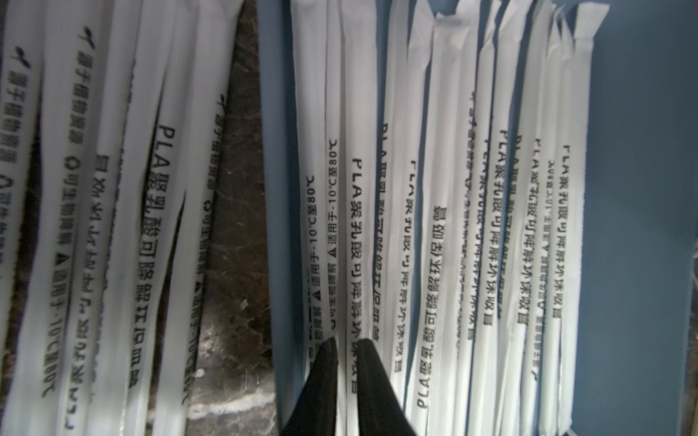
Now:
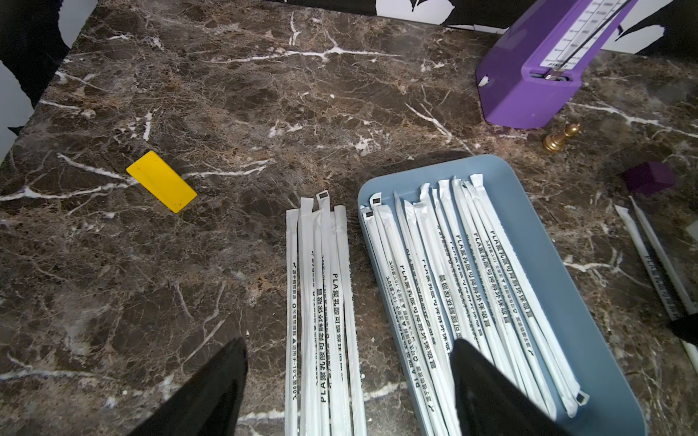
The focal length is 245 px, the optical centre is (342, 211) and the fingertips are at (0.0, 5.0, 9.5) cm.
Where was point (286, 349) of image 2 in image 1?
out of view
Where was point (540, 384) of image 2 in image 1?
[525, 420]
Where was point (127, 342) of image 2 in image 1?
out of view
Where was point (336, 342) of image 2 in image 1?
[131, 303]
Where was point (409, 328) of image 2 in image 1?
[327, 307]
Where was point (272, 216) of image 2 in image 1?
out of view
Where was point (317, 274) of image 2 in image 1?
[101, 116]
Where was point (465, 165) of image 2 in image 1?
out of view
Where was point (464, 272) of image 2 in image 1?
[486, 212]
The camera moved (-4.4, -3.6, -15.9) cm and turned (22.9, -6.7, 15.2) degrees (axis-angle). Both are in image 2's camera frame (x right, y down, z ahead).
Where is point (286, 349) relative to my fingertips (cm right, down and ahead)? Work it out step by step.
Match in image 1: out of view, so can't triangulate
Depth by eye: about 23.0 cm
Right of the camera: about -5.3 cm
Down from the camera: about 12.1 cm
Offset = (right, down, depth) - fingertips = (-5.3, 12.1, 23.0) - (0.0, 5.0, 9.5) = (-5.3, 7.1, 13.5) cm
Would the fingertips close on that exact spot? no
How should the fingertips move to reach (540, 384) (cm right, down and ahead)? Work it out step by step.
Match in image 1: (525, 420)
Lens distortion: small
With the camera's turn undone = (525, 420) rotated by (-22.9, 6.7, -15.2) degrees = (841, 636)
Parallax in x = 841 - 540 = 301 px
Pixels from centre = 841 - 342 = 499 px
Depth = (focal length * move right - pixels from centre * move ahead) / parallax = (245 * (-4.4) - 499 * (-15.9)) / 301 = (-1078 - (-7934.1)) / 301 = 6856.1 / 301 = 22.8 cm
Right of the camera: about 18.5 cm
Down from the camera: about 15.1 cm
Offset = (right, down, depth) - fingertips = (18.5, 15.1, 22.8) - (0.0, 5.0, 9.5) = (18.5, 10.1, 13.3) cm
Would the fingertips close on that exact spot? no
